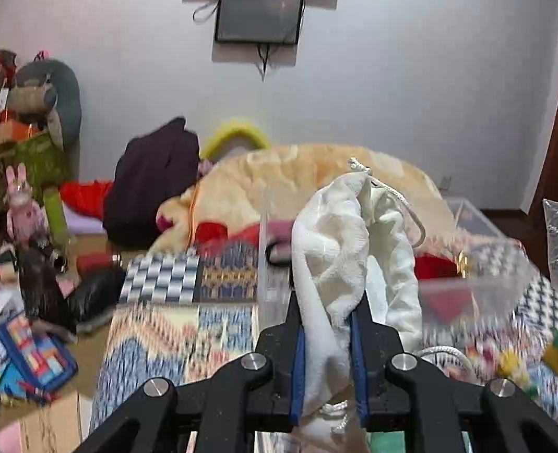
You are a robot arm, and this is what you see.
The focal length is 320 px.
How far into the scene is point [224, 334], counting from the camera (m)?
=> 0.273 meters or so.
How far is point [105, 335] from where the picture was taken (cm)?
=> Roughly 56.8 centimeters from the viewpoint.
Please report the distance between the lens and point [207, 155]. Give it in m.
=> Approximately 1.596 meters.
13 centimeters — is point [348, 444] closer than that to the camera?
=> Yes
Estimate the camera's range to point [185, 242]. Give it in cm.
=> 64.4 centimeters from the camera.
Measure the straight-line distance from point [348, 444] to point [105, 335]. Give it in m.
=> It's about 0.636 meters.
